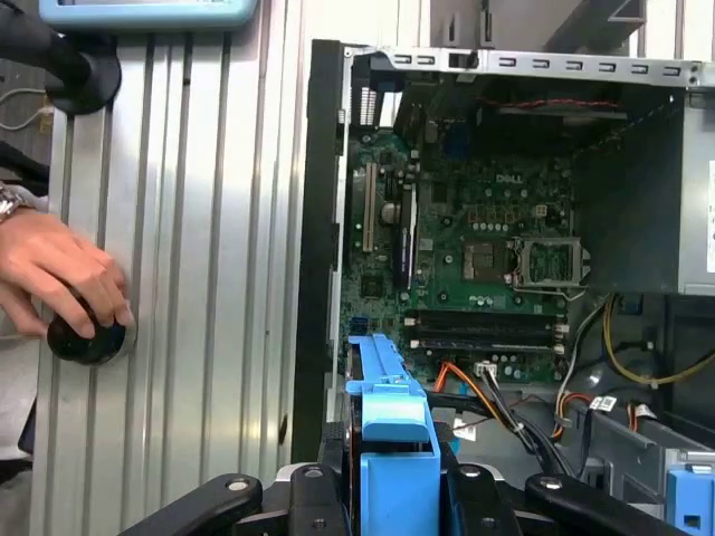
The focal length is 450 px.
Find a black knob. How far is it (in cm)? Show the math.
Location: (84, 341)
Endpoints: (53, 317), (113, 356)
Apparent size = √((113 − 53)² + (356 − 317)²) = 72 px
True size ≈ 6.3 cm
Depth = focal length × true size / apparent size = 450 × 6.3 / 72 = 39.4 cm
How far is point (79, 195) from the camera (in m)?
0.46
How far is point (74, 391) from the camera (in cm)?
45.4
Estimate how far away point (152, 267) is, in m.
0.46
